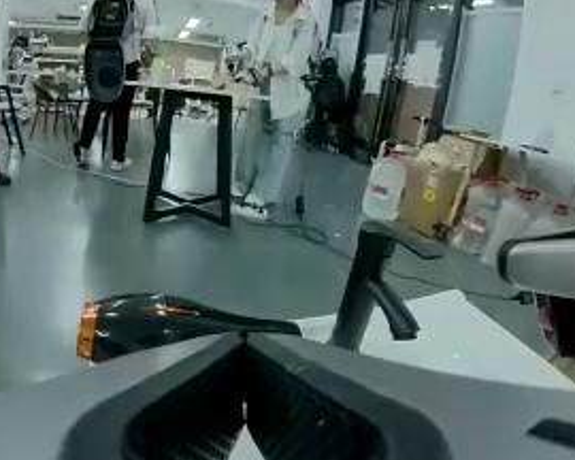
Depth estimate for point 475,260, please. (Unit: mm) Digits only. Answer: 1966
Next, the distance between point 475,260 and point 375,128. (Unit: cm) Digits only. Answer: 247.2
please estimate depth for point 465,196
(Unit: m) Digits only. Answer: 2.156
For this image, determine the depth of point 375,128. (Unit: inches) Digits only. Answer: 155.3
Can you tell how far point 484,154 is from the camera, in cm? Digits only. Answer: 214.0
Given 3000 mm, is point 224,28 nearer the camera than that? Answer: nope
